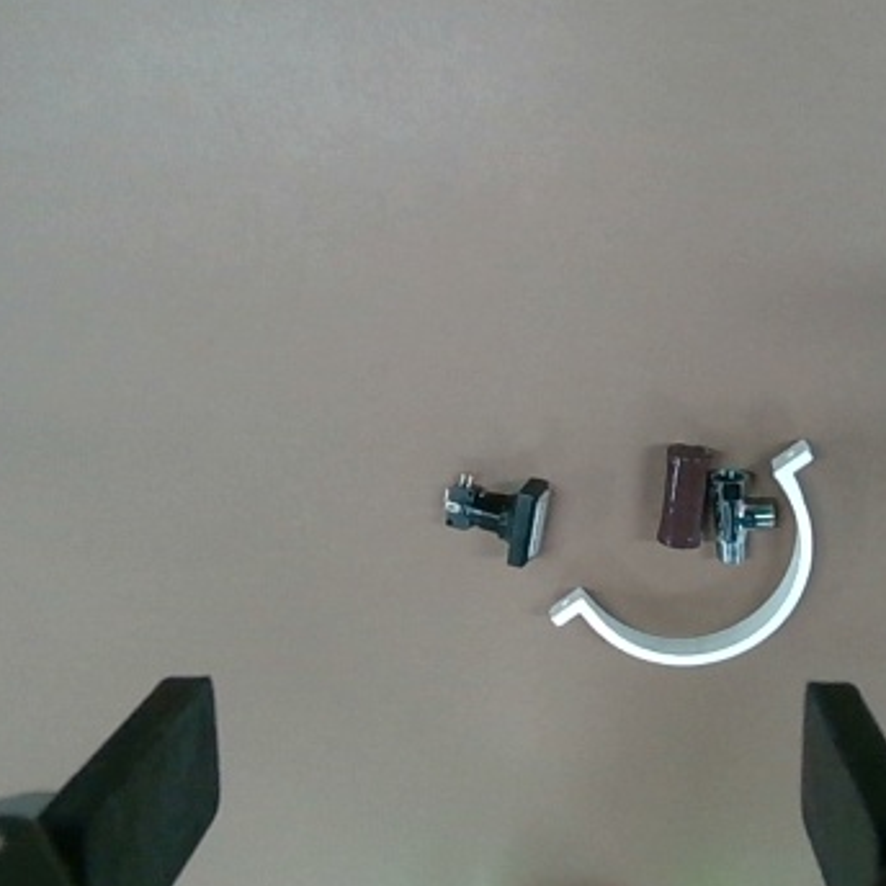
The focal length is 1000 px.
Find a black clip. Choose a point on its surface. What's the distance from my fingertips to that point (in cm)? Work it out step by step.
Where the fingertips would meet: pixel (509, 738), depth ~ 16.4 cm
Black clip: pixel (506, 513), depth ~ 64.0 cm
Ahead = object depth - fingertip depth = 64.0 - 16.4 = 47.6 cm
Right of the fingertips ~ -3.2 cm
Down from the fingertips ~ 3.5 cm
Distance = sqrt(ahead**2 + right**2 + down**2) = sqrt(47.6**2 + (-3.2)**2 + 3.5**2) = 47.8 cm
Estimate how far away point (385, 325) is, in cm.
63.8
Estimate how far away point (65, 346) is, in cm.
65.3
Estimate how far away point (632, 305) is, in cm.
62.6
